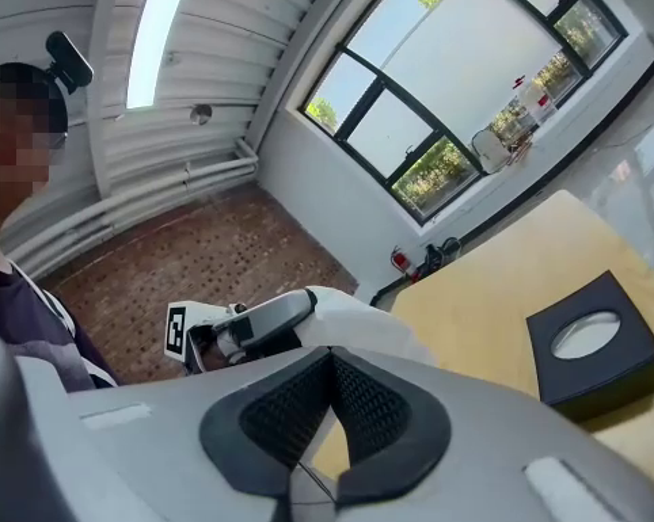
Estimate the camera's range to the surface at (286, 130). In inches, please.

approx. 84.7 inches

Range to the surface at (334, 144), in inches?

approx. 83.9 inches

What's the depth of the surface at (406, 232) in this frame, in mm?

approx. 2184 millimeters

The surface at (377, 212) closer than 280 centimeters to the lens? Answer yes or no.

yes

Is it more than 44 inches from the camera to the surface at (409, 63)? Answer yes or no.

yes

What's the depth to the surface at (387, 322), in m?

approx. 0.170 meters

